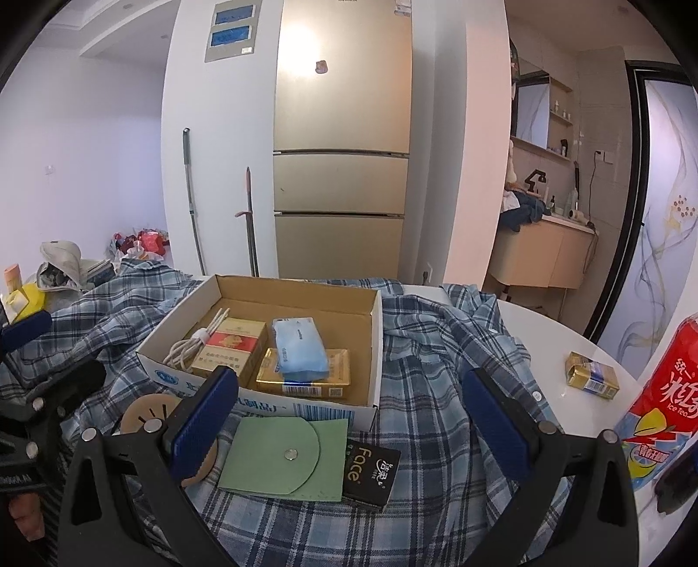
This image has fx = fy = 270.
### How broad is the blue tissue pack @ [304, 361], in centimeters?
Close to 4.0 cm.

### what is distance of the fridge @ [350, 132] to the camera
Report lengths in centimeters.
About 87.0 cm from the camera.

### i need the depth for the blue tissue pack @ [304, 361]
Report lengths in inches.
The depth is 8.4 in.

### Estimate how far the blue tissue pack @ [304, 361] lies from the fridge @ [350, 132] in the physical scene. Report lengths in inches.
Roughly 36.2 in.

